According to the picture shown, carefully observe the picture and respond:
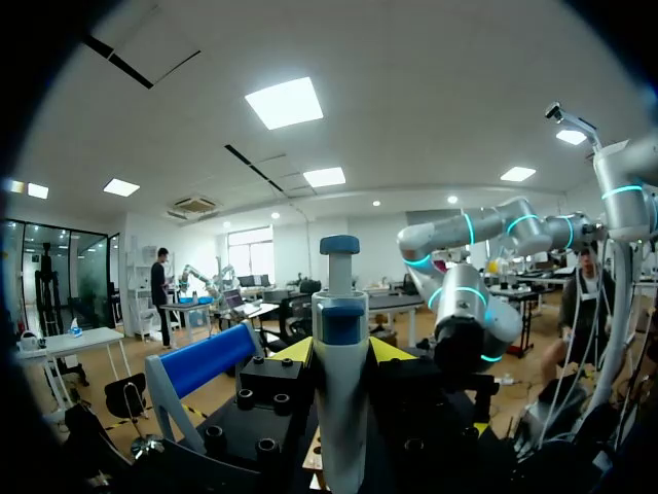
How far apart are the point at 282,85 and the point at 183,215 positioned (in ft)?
12.704

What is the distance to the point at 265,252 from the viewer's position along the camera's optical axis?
591.7 cm

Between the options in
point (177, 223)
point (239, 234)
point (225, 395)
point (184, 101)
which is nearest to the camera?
point (184, 101)

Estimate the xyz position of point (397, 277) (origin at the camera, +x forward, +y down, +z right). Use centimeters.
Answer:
(545.1, 49.8, 146.5)

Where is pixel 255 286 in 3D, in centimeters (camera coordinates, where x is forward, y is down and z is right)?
(586.2, 81.7, -240.2)

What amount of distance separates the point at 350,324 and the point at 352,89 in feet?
6.871

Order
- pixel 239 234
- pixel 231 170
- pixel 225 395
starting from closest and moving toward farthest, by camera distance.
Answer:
pixel 225 395
pixel 231 170
pixel 239 234

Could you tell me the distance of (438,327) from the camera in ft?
1.063

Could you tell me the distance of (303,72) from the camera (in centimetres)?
125.2

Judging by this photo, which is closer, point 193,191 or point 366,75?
point 366,75

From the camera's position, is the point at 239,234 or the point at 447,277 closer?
the point at 447,277

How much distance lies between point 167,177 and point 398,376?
11.717 feet

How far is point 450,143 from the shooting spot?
239.5 cm

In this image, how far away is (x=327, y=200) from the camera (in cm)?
436.7

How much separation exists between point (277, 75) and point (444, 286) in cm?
186.3

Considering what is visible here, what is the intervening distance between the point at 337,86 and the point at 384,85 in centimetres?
41.1

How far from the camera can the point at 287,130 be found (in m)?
2.036

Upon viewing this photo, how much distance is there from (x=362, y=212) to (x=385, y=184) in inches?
60.85

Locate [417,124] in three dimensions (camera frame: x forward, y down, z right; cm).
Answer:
(205.0, -153.4, 89.2)

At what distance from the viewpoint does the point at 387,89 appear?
1510 mm

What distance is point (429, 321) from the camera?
12.681ft

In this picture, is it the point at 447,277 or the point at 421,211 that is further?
the point at 421,211

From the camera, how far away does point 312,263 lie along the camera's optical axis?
224.49 inches
